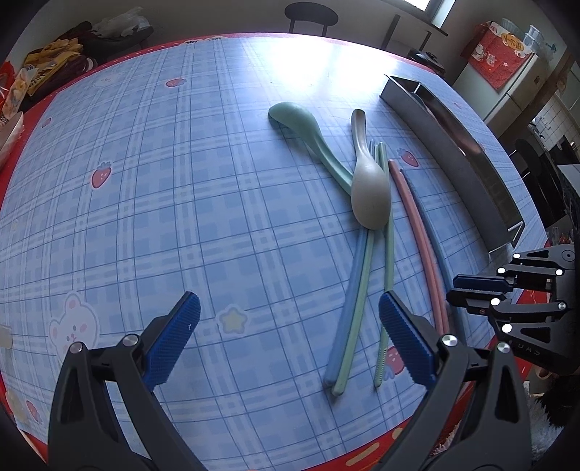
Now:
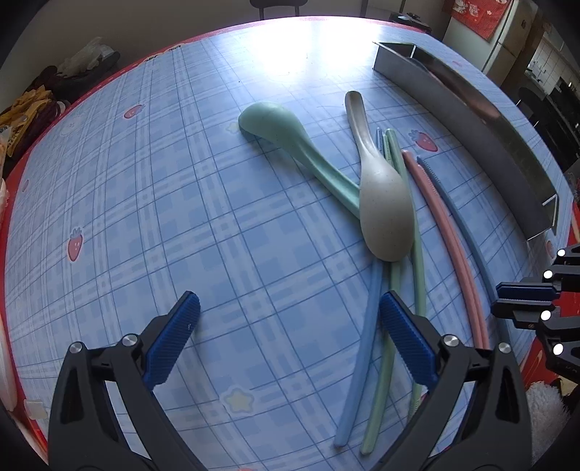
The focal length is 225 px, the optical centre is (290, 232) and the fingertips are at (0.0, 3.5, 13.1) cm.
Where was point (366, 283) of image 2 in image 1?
[351, 244]
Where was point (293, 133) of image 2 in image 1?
[311, 128]
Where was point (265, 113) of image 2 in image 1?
[291, 110]
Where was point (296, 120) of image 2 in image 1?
[314, 120]
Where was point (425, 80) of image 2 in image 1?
[420, 113]
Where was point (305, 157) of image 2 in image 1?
[318, 147]
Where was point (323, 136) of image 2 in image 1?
[331, 137]
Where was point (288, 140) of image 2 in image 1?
[307, 133]
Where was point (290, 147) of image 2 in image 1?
[307, 138]
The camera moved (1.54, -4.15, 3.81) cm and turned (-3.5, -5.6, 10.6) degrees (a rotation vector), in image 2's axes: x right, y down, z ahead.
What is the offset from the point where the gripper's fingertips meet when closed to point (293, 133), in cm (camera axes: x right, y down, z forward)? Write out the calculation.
Match in image 1: (311, 128)
Lens distortion: too large to triangulate
Depth by eye ≈ 14.2 cm
Right of the camera ≈ 0.2 cm
Down from the camera ≈ -6.7 cm
From the fingertips = (right, down, depth) - fingertips = (0.2, -6.7, 14.2) - (0.0, 3.5, 13.1) = (0.2, -10.2, 1.1) cm
Is that point where the fingertips would close? no
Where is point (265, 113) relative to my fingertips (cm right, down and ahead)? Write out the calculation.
Match in image 1: (291, 110)
Lens distortion: noticeable, but triangulation still works here
Without the rotation = (291, 110) rotated by (3.5, 5.6, -10.6) degrees = (289, 92)
Parallax in x = 289 - 265 = 24 px
Pixels from centre = 289 - 290 = -1 px
Depth = (focal length × move right - pixels from centre × move ahead) / parallax = (225 × 1.54 - (-1) × 3.81) / 24 = (346.5 - (-3.81)) / 24 = 350.31 / 24 = 14.6 cm
Right of the camera ≈ -1.9 cm
Down from the camera ≈ -8.6 cm
From the fingertips = (right, down, depth) - fingertips = (-1.9, -8.6, 14.6) - (0.0, 3.5, 13.1) = (-1.9, -12.1, 1.5) cm
Is that point where the fingertips would close? no
